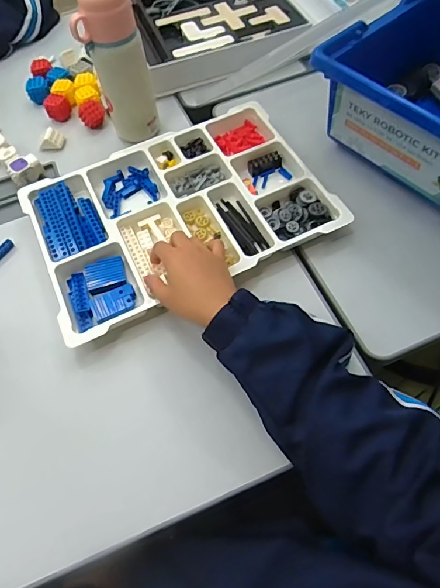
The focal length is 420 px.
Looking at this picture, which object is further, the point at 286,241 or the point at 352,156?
the point at 352,156

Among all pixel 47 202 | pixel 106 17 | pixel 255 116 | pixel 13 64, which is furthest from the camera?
pixel 13 64

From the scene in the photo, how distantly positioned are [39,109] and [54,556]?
0.662m

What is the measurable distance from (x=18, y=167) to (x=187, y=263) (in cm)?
34.7

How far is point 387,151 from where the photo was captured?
54.4 cm

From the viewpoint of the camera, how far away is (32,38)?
809 millimetres

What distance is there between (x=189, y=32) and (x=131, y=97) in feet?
0.731

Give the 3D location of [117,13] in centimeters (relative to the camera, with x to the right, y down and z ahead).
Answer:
(-12.6, -34.6, 51.7)

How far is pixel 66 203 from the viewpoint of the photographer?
575mm

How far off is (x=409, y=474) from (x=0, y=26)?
96.7cm

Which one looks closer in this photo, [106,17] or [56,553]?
[56,553]

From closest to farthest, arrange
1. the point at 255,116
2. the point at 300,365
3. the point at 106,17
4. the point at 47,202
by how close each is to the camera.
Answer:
the point at 300,365
the point at 106,17
the point at 47,202
the point at 255,116

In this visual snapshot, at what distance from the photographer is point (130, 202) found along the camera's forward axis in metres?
0.601

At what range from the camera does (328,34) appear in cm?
53.2

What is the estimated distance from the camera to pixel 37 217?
56.4 centimetres

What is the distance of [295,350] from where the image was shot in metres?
0.383

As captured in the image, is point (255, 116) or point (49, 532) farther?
point (255, 116)

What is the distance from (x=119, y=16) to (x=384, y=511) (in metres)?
0.609

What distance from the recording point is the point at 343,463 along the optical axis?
370 mm

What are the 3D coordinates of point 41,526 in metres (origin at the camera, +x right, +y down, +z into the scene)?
(-0.193, 0.250, 0.456)

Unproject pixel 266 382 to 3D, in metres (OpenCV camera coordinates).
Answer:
(0.043, 0.082, 0.391)

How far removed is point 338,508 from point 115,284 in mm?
337

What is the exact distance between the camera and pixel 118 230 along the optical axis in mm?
548
